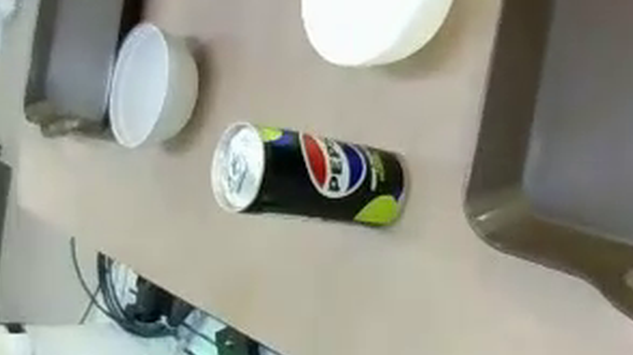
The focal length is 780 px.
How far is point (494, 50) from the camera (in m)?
0.396
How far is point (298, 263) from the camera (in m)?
0.574
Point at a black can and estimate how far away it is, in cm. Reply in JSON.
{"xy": [270, 168], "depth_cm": 42.3}
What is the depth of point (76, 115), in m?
0.901
